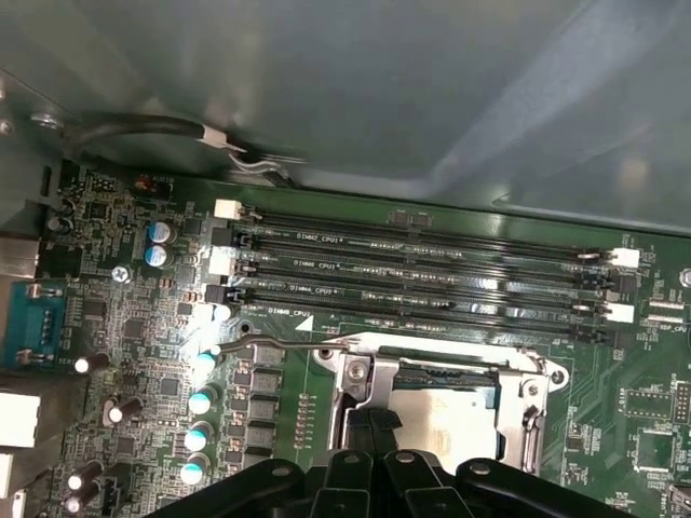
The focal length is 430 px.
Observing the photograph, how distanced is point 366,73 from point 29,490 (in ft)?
0.581

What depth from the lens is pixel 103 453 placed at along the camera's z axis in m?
0.164

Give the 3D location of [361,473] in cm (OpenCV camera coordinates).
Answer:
(0.5, 5.2, 10.6)

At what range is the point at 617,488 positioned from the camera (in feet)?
0.568

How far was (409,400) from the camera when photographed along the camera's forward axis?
0.166 m

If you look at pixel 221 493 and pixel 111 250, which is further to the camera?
pixel 111 250

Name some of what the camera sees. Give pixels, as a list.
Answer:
- thin wire locking lever (276, 343)

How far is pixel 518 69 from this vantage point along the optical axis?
73mm

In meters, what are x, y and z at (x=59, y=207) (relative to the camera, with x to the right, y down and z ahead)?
(-0.108, -0.021, 0.161)

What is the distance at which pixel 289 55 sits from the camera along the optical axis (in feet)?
0.264

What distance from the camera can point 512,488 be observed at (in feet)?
0.328

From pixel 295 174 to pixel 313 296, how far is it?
0.048 m

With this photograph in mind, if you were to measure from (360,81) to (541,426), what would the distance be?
14.8 cm

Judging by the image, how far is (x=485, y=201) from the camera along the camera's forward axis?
16.2 cm

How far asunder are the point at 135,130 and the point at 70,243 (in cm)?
8.2

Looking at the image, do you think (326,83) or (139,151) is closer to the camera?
(326,83)

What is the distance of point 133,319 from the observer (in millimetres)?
165
